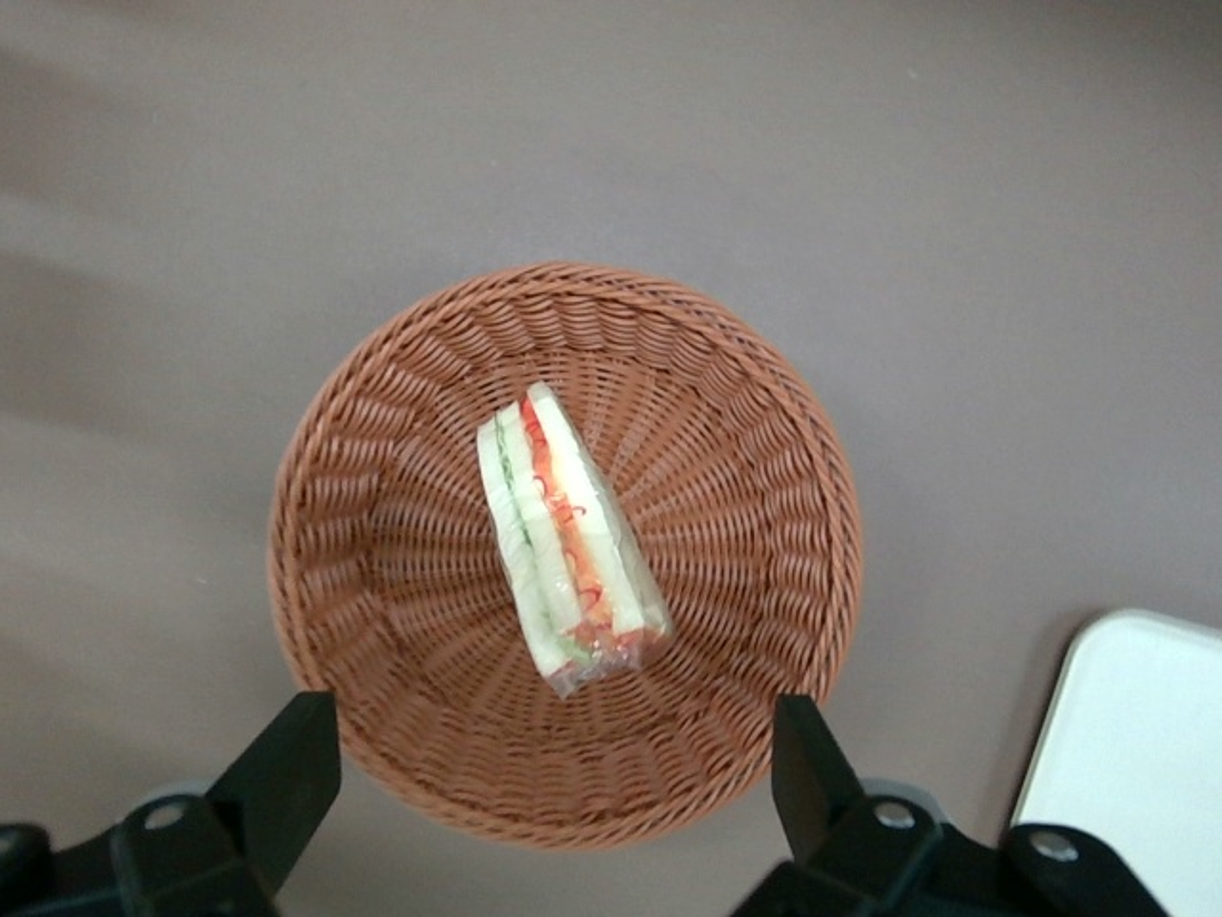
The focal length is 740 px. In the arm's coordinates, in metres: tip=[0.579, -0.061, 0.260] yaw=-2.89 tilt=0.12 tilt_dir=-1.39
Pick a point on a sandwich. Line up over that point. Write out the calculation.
Sandwich: pixel (568, 545)
Going straight down, the gripper lands at: (582, 581)
Gap right in the image ~ -0.006 m
Gap up in the image ~ 0.013 m
Image right, in the arm's axes = (cos(yaw), sin(yaw)) = (cos(-2.89), sin(-2.89)) = (-0.969, -0.249)
Image up, in the arm's axes = (-sin(yaw), cos(yaw)) = (0.249, -0.969)
Move = gap right * image right + gap up * image up = -0.006 * (-0.969, -0.249) + 0.013 * (0.249, -0.969) = (0.009, -0.011) m
Target = tip + move = (0.579, -0.061) + (0.009, -0.011) = (0.588, -0.072) m
Distance to move = sqrt(0.009**2 + (-0.011)**2) = 0.014 m
Lined up before moving (within 0.02 m)? 0.014 < 0.02, so yes
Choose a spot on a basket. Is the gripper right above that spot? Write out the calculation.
Basket: pixel (384, 575)
Going straight down, the gripper lands at: (582, 581)
Gap right in the image ~ -0.113 m
Gap up in the image ~ -0.016 m
Image right, in the arm's axes = (cos(yaw), sin(yaw)) = (cos(-2.89), sin(-2.89)) = (-0.969, -0.249)
Image up, in the arm's axes = (-sin(yaw), cos(yaw)) = (0.249, -0.969)
Move = gap right * image right + gap up * image up = -0.113 * (-0.969, -0.249) + (-0.016) * (0.249, -0.969) = (0.106, 0.044) m
Target = tip + move = (0.579, -0.061) + (0.106, 0.044) = (0.685, -0.017) m
Distance to move = sqrt(0.106**2 + 0.044**2) = 0.115 m
Lined up (within 0.02 m)? 0.115 >= 0.02, so no
